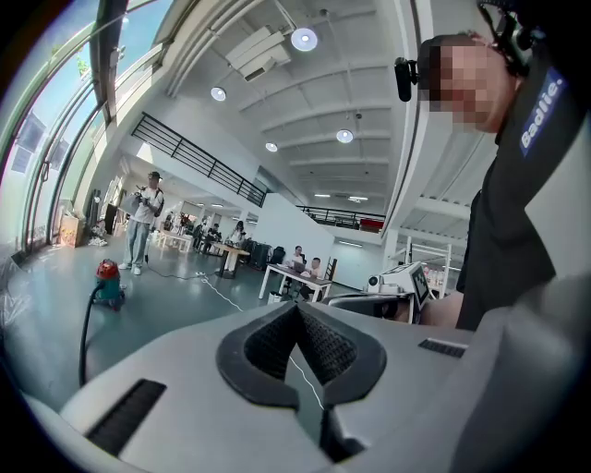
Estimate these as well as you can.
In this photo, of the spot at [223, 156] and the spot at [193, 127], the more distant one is the spot at [223, 156].
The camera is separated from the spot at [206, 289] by 227 centimetres.
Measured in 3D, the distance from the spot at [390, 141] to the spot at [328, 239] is 479 centimetres.
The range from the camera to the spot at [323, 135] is 532 centimetres.
